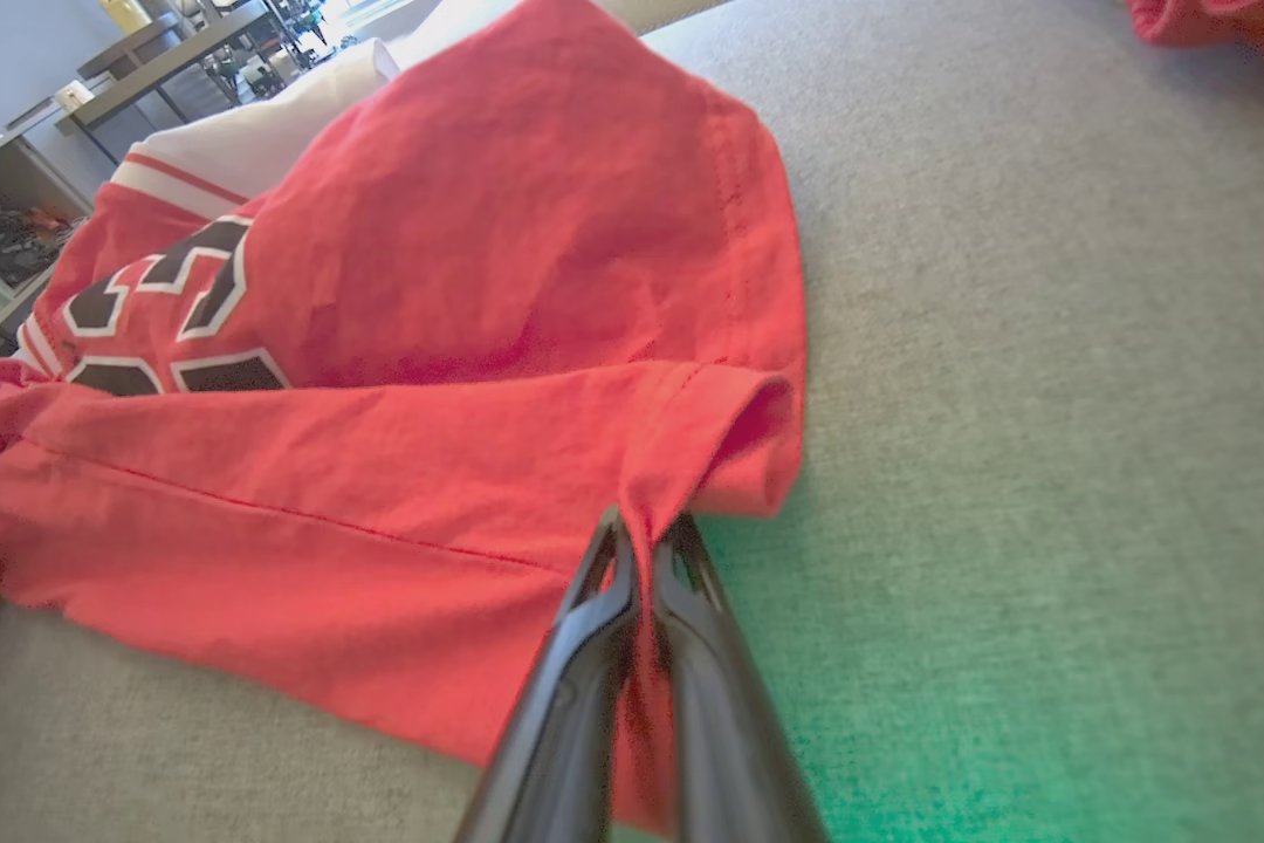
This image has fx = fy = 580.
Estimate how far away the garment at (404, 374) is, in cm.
14.9
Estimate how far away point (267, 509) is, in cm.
13.3
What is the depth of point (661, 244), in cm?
13.6
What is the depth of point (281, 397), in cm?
13.9
